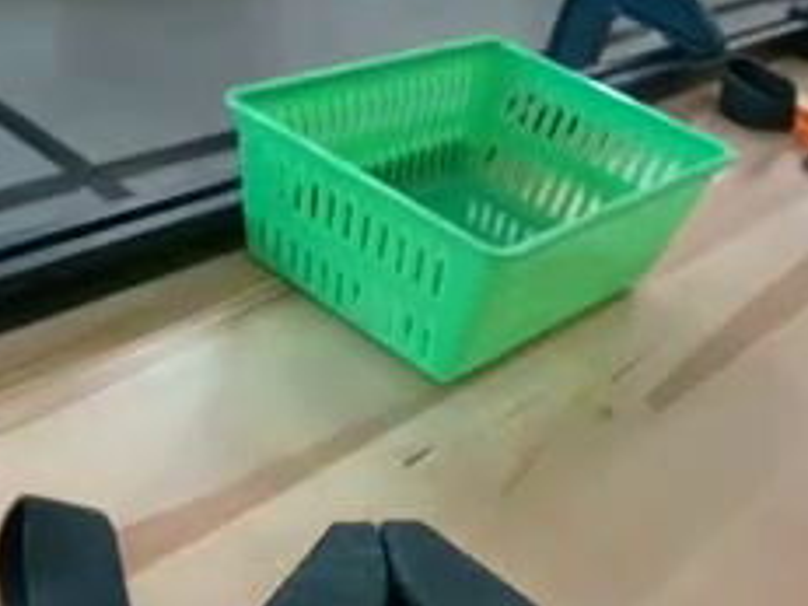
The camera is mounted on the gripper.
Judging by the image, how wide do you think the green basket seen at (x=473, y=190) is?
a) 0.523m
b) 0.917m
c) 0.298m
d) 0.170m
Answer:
d) 0.170m
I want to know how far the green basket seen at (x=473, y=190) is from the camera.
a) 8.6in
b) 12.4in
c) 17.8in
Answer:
c) 17.8in
